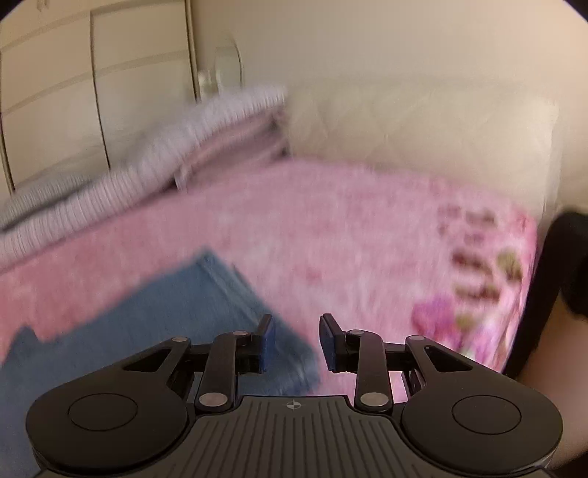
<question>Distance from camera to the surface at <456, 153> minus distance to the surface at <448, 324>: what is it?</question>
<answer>0.338 m.</answer>
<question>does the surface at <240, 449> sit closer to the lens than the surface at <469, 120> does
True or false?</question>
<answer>True.</answer>
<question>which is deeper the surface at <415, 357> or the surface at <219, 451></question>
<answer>The surface at <415, 357>.</answer>
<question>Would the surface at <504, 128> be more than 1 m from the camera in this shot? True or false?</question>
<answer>False.</answer>
